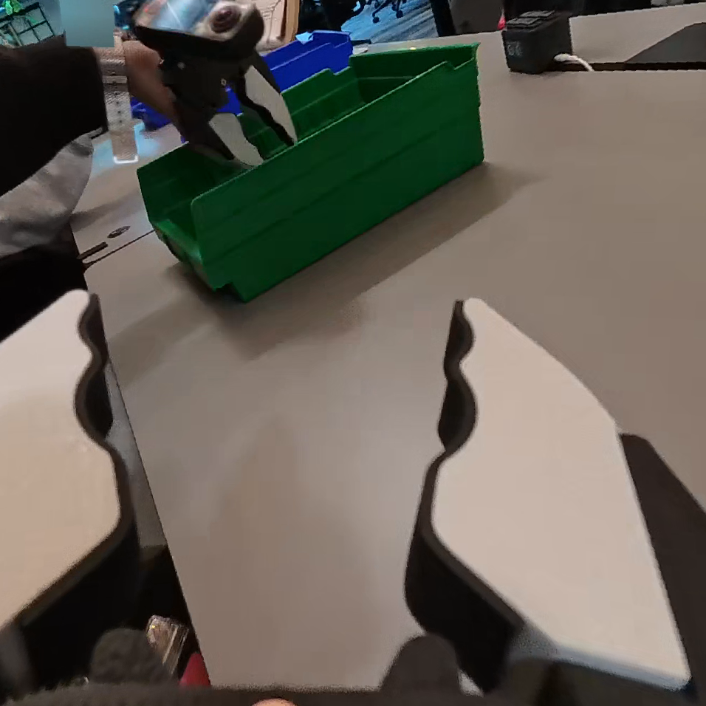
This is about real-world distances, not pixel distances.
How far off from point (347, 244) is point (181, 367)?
183mm

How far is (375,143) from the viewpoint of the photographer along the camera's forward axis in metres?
0.490

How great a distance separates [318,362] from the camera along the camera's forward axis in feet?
1.295

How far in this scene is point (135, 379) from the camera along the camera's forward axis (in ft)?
1.482

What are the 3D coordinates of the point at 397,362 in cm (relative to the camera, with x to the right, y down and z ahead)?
(2.2, 0.4, 37.0)

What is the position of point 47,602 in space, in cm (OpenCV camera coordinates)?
(-3.4, 2.7, 6.2)

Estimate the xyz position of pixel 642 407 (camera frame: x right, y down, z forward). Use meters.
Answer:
(0.125, 0.023, 0.289)

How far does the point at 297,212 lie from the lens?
47.9cm

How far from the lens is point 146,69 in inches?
19.96

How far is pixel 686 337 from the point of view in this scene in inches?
12.45

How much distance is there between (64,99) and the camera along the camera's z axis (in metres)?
0.485

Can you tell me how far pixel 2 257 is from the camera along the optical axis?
954 millimetres

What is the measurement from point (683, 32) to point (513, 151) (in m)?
0.268

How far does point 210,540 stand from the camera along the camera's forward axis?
30.0 cm
